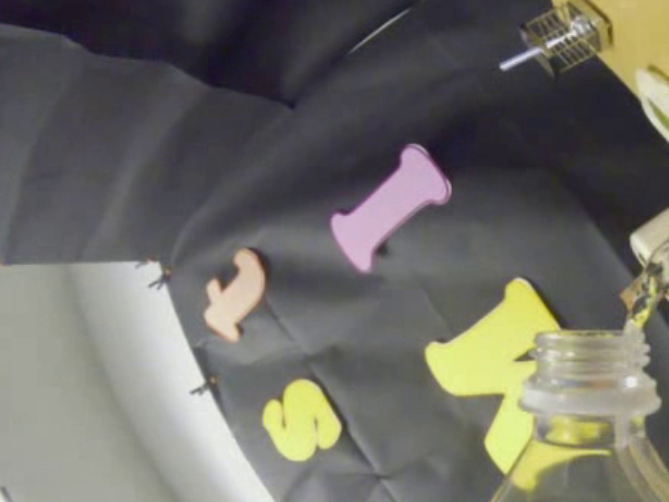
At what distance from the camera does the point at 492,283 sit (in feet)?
2.829

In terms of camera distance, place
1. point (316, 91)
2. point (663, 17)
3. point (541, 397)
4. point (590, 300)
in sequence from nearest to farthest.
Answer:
1. point (541, 397)
2. point (663, 17)
3. point (590, 300)
4. point (316, 91)

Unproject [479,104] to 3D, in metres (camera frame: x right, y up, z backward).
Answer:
(0.256, 0.336, -0.920)

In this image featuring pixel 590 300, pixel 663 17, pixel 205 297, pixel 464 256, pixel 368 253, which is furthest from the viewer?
pixel 205 297

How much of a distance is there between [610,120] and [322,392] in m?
0.907

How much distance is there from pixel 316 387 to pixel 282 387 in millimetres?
127

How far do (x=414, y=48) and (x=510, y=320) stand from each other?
0.733 metres

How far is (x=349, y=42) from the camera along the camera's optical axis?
43.92 inches

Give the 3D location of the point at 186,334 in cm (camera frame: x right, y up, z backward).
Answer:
(-51.7, -26.8, -156.4)

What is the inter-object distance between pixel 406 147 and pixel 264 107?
17.31 inches

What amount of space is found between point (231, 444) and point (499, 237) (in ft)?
3.574

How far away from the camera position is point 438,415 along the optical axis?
92.8cm

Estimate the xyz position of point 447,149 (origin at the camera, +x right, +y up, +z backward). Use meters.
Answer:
(0.209, 0.232, -0.954)

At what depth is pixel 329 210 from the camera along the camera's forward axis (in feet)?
3.759

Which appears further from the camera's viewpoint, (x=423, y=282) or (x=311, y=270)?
(x=311, y=270)

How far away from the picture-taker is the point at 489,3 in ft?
3.094

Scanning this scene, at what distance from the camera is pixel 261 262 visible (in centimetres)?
129.9

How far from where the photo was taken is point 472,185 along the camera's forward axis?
90.8 cm

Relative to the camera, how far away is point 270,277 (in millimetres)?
1274

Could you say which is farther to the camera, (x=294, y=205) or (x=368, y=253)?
(x=294, y=205)

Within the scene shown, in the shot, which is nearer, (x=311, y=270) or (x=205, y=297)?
(x=311, y=270)

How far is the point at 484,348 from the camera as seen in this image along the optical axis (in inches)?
34.08

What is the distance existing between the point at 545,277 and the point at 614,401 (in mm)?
775
